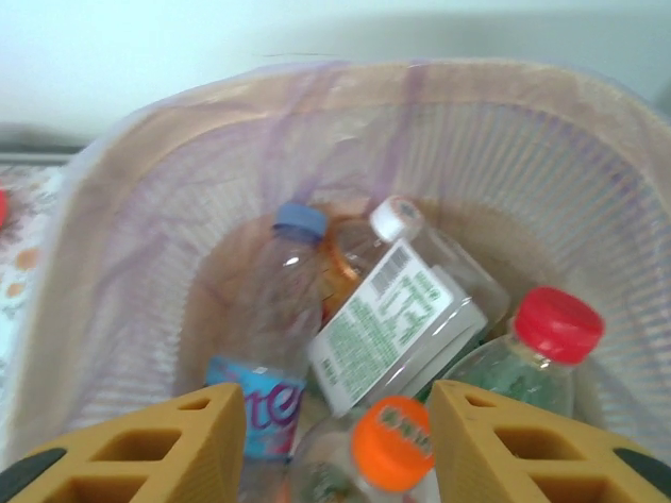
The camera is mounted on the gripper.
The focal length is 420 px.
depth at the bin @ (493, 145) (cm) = 20.9
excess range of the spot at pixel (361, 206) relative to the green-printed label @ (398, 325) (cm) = 4.7
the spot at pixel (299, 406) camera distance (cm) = 22.3
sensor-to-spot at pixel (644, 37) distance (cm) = 37.1
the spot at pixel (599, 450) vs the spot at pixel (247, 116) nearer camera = spot at pixel (599, 450)
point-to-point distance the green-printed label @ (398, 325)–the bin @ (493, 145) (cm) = 10.3
